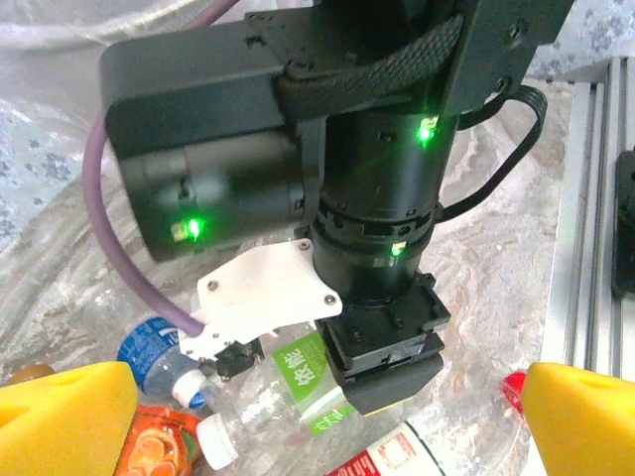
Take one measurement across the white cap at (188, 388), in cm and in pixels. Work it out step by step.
Actual size ≈ 3.0 cm
Opposite edges: (188, 406), (189, 371)
Size in the image = sqrt((189 - 188)^2 + (406 - 371)^2) = 35 px
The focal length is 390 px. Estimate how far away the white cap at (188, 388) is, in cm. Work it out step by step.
Depth = focal length * actual size / size in the image = 390 * 3.0 / 35 = 33.4 cm
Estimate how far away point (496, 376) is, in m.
0.344
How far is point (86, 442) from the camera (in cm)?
7.6
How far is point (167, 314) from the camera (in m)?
0.163
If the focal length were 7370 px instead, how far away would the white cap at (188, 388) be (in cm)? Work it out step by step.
Depth = focal length * actual size / size in the image = 7370 * 3.0 / 35 = 631.7 cm
